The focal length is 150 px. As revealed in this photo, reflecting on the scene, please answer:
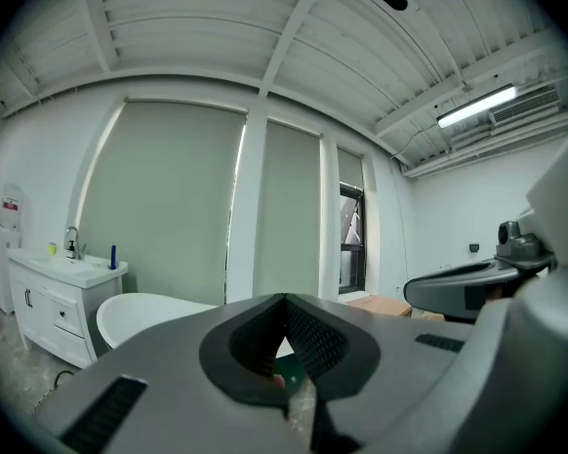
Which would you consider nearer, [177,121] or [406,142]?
[177,121]

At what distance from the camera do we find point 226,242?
126.8 centimetres

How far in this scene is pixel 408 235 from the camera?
2.188 m

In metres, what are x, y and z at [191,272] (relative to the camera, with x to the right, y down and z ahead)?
(-0.792, 0.398, 1.124)

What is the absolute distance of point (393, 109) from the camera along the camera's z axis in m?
1.435

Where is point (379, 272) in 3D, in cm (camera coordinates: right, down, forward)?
(129.8, 63.5, 176.8)

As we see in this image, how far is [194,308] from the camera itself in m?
0.937

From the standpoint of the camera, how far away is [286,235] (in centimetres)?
149.5

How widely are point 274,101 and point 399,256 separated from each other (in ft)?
9.377

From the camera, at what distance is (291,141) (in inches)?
64.52

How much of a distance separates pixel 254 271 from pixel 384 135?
2.704 m

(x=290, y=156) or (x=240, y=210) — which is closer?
(x=240, y=210)

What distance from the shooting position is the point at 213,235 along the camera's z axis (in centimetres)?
122.8

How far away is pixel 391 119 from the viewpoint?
59.68 inches

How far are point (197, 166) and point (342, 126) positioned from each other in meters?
1.961

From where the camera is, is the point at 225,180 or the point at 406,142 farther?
the point at 406,142

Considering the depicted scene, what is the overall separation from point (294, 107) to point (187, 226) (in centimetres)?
177.6

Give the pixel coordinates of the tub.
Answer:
(144, 317)
